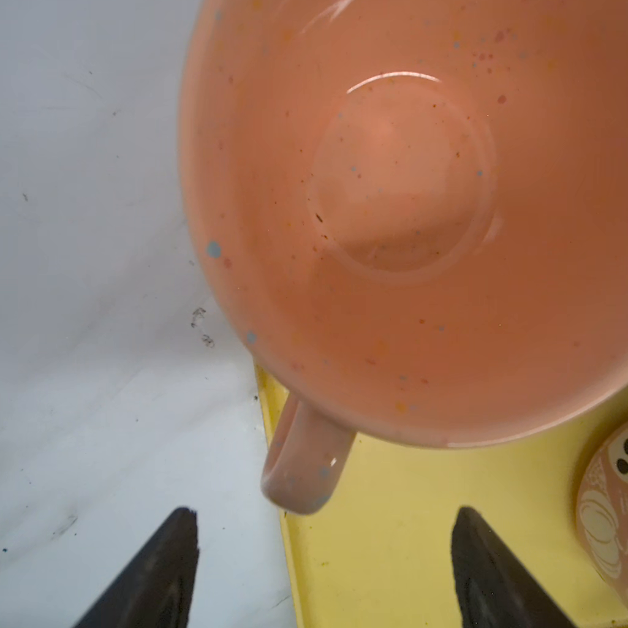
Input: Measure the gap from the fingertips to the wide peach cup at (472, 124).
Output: 0.134 m
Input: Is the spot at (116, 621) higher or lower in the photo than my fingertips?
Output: lower
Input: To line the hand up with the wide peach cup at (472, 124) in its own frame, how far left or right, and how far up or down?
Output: right 0.055 m, up 0.074 m
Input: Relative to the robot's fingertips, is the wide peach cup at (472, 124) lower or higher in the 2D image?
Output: higher
